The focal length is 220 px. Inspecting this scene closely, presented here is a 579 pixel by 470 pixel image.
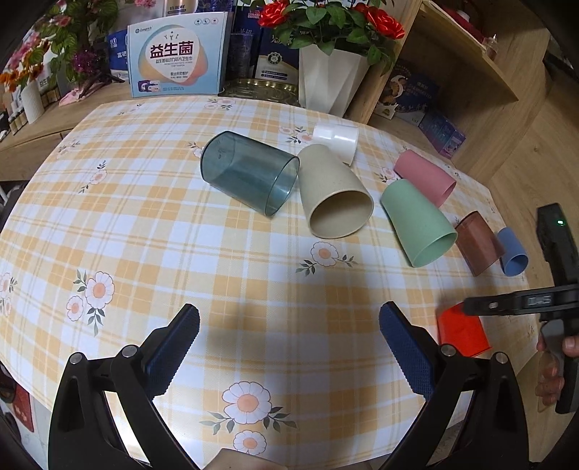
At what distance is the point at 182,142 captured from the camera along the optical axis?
29.0 centimetres

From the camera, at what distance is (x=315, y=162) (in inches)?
9.13

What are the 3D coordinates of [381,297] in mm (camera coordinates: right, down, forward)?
(100, 61, 220)

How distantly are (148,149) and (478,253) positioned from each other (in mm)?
533

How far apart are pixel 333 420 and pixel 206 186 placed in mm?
282

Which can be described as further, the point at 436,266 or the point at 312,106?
the point at 312,106

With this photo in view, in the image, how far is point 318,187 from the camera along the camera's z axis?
20.7 centimetres

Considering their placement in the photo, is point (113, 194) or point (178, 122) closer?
point (113, 194)

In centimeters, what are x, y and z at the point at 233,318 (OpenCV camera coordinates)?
(-4.7, 6.7, 17.8)

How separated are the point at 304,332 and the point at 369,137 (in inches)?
16.44

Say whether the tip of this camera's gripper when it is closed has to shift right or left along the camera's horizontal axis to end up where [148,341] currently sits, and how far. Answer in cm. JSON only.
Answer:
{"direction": "left", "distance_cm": 5.7}

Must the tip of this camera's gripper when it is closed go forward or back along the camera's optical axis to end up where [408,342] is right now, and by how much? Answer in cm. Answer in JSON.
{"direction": "back", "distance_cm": 5.6}

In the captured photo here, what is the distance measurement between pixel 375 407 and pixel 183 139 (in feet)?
1.385

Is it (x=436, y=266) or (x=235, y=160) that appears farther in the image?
(x=436, y=266)

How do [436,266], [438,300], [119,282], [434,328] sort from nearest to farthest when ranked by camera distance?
[119,282] < [434,328] < [438,300] < [436,266]

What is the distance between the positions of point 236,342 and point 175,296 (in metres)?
0.068

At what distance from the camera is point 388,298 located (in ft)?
0.725

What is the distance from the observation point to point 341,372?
0.170 meters

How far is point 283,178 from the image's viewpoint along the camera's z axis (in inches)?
9.51

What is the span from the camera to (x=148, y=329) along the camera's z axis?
0.153 metres

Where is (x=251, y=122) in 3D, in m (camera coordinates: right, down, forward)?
(-0.066, -0.211, 0.355)

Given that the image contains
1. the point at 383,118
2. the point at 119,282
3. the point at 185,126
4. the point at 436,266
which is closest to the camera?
the point at 119,282

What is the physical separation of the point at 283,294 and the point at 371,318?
94mm

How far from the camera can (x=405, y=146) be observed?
460 millimetres

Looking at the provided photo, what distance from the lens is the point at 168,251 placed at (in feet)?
0.644

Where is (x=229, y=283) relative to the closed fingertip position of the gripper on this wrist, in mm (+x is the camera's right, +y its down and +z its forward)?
(-53, 5, 64)

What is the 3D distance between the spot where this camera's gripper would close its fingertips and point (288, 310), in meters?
0.069
